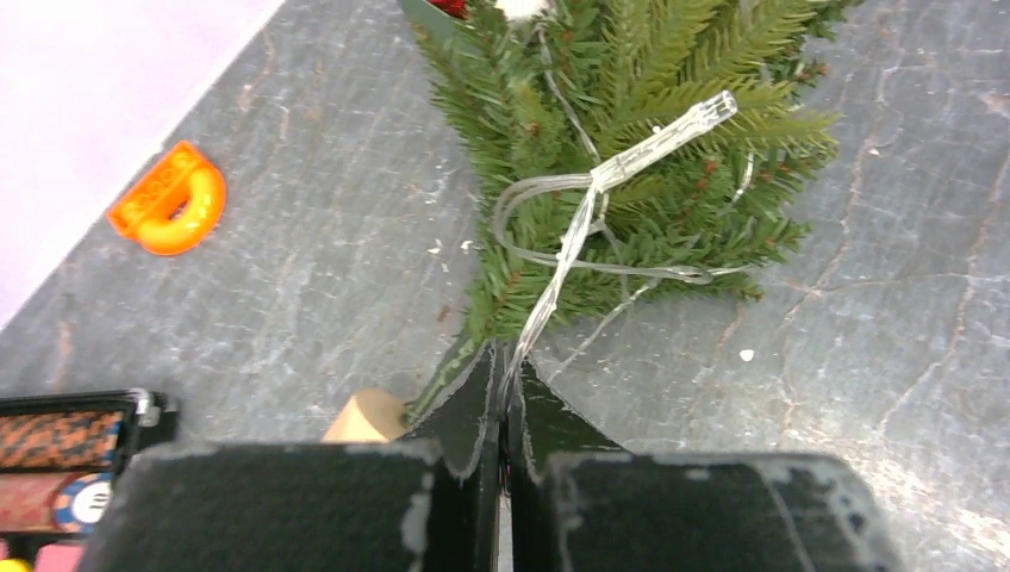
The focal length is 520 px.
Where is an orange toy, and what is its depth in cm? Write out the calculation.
Pixel: (184, 181)
Edges: (137, 242), (215, 166)
Apparent size = √((215 − 137)² + (242 − 166)²) = 109 px
True size ≈ 9.5 cm
Depth = focal length × true size / apparent size = 520 × 9.5 / 109 = 45.3 cm
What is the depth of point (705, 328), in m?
0.321
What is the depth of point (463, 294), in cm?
37.1
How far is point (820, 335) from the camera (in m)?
0.303
